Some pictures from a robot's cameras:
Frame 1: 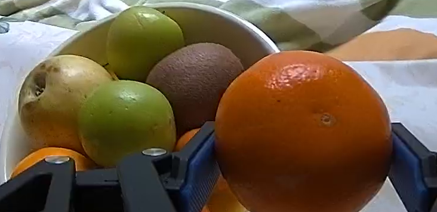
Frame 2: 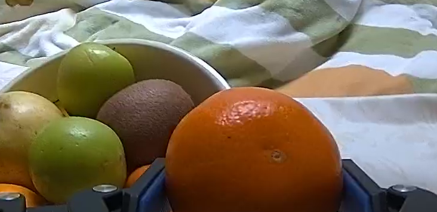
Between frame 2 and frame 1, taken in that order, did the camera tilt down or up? Down
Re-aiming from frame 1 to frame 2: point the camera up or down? Up
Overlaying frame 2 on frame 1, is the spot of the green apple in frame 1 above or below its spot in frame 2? Above
